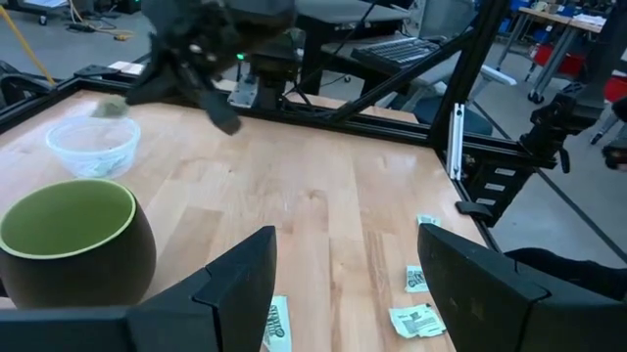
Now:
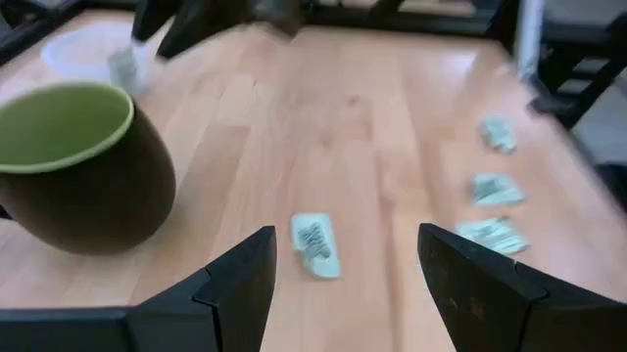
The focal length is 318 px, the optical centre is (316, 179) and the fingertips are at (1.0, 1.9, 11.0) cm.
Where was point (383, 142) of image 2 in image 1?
[336, 232]
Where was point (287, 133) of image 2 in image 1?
[255, 219]
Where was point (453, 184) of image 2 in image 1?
[391, 272]
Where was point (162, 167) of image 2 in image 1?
[149, 251]
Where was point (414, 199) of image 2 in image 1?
[359, 286]
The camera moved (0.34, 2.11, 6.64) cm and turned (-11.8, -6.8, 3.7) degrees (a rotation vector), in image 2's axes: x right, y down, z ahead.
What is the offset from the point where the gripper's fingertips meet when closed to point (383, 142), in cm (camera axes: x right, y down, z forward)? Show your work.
In image 1: (336, 232)
Lens distortion: small
Without the rotation = (336, 232) rotated by (11.8, 6.8, -3.7) degrees = (375, 164)
Shift in y = 164 - 142 = 22 px
Pixels from centre = 164 - 179 = -15 px
Depth = (focal length * move down - pixels from centre * move ahead) / shift = (318 * 2.11 - (-15) * 6.64) / 22 = (670.98 - (-99.6)) / 22 = 770.58 / 22 = 35.0 cm
Right of the camera = (x - centre x) * depth / focal length = (383 - 316) * 35.0 / 318 = 7.4 cm
Down from the camera = (y - centre y) * depth / focal length = (142 - 179) * 35.0 / 318 = -4.1 cm
From the fingertips = (right, down, depth) - fingertips = (7.4, -4.1, 35.0) - (1.0, 1.9, 11.0) = (6.4, -6.0, 24.0) cm
Between the fingers? no
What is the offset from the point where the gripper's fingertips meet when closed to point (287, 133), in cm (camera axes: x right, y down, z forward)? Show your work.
In image 1: (255, 219)
Lens distortion: small
Without the rotation = (255, 219) rotated by (11.8, 6.8, -3.7) degrees = (294, 156)
Shift in y = 156 - 133 = 23 px
Pixels from centre = 156 - 179 = -23 px
Depth = (focal length * move down - pixels from centre * move ahead) / shift = (318 * 2.11 - (-23) * 6.64) / 23 = (670.98 - (-152.72)) / 23 = 823.7 / 23 = 35.8 cm
Right of the camera = (x - centre x) * depth / focal length = (287 - 316) * 35.8 / 318 = -3.3 cm
Down from the camera = (y - centre y) * depth / focal length = (133 - 179) * 35.8 / 318 = -5.2 cm
From the fingertips = (right, down, depth) - fingertips = (-3.3, -5.2, 35.8) - (1.0, 1.9, 11.0) = (-4.3, -7.1, 24.8) cm
Between the fingers? no
